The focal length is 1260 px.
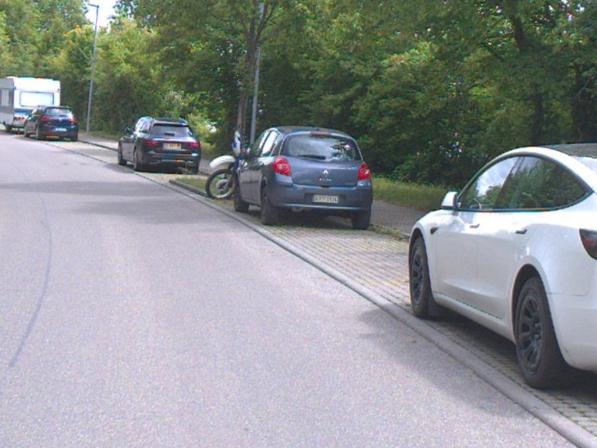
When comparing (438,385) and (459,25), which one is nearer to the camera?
(438,385)

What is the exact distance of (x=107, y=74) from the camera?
2356 inches

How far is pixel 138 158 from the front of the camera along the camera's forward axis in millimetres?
34954

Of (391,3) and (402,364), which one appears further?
(391,3)

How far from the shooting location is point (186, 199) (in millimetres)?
24564

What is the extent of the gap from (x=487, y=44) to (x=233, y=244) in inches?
327

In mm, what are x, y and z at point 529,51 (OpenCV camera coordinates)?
(3816, -2721, 20831)

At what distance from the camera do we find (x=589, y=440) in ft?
21.6

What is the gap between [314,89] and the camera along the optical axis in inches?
1521

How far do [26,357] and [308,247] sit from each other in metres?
7.91

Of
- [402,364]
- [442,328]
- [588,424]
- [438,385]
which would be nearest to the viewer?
[588,424]

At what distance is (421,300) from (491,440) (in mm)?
4164

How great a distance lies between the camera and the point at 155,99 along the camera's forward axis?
53619mm

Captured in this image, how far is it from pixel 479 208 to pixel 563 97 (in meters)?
14.0

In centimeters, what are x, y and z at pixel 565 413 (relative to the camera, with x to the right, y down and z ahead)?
(148, 100, 714)

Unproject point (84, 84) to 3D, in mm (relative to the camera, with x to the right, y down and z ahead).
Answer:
(-11374, -7067, 66483)

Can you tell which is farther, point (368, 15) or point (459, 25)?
point (368, 15)

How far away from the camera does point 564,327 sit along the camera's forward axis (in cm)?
743

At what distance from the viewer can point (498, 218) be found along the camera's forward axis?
8861mm

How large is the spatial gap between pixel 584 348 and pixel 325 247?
29.0 feet

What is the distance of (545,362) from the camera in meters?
7.65

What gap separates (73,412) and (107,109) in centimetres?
5549

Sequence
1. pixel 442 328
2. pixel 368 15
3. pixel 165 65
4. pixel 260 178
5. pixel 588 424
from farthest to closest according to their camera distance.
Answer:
pixel 165 65 → pixel 368 15 → pixel 260 178 → pixel 442 328 → pixel 588 424
